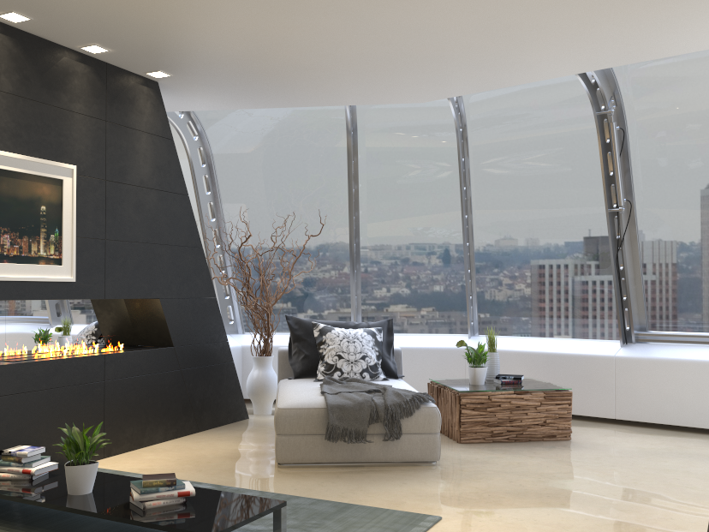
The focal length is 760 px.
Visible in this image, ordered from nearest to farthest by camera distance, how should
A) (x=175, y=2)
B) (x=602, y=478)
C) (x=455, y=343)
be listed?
(x=175, y=2) < (x=602, y=478) < (x=455, y=343)

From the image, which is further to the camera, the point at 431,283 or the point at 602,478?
the point at 431,283

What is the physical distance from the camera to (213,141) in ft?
26.7

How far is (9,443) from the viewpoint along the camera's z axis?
4690 millimetres

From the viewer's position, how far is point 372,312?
8.52 m

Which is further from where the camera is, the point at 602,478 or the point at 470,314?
the point at 470,314

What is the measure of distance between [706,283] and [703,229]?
19.7 inches

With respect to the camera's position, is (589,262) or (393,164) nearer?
(589,262)

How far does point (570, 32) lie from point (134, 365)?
391 centimetres

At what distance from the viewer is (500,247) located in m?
8.01

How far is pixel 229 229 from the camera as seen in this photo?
841cm

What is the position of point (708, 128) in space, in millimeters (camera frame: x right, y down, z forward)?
(3000, -1161, 6563)

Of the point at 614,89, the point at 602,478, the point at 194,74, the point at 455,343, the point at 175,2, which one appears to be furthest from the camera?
the point at 455,343

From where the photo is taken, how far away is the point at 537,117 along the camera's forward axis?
737 cm

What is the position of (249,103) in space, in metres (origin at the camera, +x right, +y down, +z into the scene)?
(-0.94, -1.46, 6.79)

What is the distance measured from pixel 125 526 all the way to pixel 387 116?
5140 mm

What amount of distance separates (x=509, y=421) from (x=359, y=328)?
5.11 ft

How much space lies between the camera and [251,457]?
554cm

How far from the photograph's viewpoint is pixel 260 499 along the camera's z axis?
3.72m

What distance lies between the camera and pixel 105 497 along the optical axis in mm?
3721

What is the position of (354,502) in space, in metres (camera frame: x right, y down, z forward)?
(0.00, 1.36, 4.36)

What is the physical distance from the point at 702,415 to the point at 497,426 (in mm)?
1839

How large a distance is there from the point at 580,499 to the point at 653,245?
3365 mm
